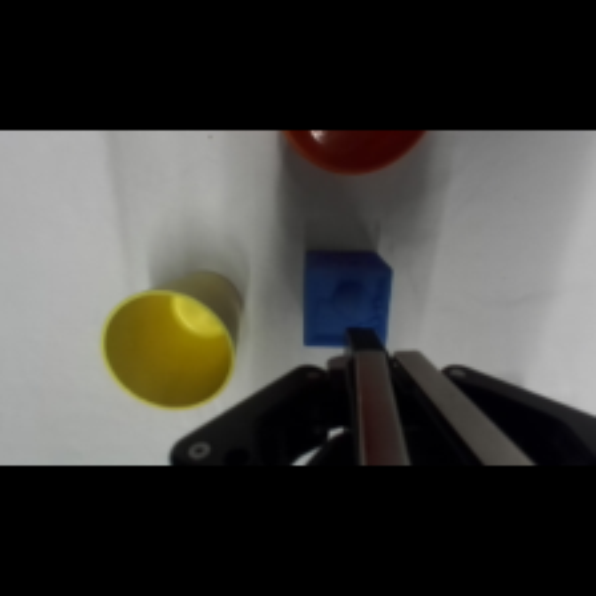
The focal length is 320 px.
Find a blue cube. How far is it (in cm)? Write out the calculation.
Pixel: (349, 296)
Edges: (304, 299), (389, 299)
Span in pixels = 389 − 304 = 85 px
Real span ≈ 5.7 cm
Distance from the camera = focal length × real span ÷ span in pixels = 320 × 5.7 ÷ 85 = 21.5 cm
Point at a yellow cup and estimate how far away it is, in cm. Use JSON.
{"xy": [171, 347], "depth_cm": 25.2}
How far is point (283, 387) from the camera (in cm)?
10.6
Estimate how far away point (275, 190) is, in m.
0.24
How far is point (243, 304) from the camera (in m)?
0.27
